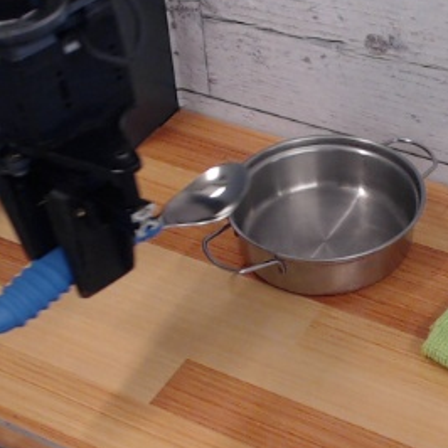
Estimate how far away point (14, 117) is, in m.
0.366
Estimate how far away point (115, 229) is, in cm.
39.9
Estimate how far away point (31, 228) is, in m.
0.409
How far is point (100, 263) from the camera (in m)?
0.400
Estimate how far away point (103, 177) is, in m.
0.374
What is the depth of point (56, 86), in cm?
36.1
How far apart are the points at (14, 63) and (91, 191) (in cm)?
5.2
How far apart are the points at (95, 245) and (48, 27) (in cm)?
8.6
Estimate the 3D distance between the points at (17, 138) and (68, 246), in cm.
4.3
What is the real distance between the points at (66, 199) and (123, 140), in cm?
3.0
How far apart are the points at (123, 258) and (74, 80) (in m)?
0.075
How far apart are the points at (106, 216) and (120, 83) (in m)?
0.051
